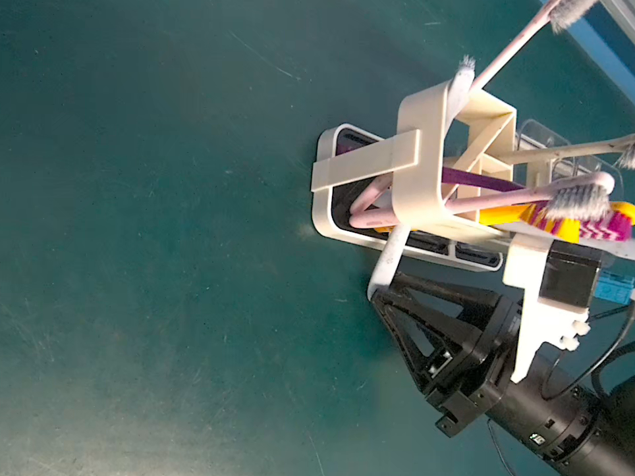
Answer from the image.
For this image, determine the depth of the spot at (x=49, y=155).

approx. 0.225 m

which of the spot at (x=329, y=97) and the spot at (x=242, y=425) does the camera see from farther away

the spot at (x=329, y=97)

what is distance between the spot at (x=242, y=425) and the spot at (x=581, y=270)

approx. 0.216 m

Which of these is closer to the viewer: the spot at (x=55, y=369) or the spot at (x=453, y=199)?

the spot at (x=55, y=369)

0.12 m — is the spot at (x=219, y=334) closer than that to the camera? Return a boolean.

false

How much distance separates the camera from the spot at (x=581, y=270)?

approx. 0.246 m

